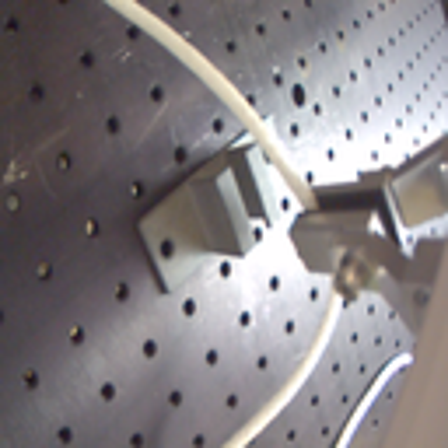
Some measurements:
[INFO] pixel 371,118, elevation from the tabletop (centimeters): 0.0
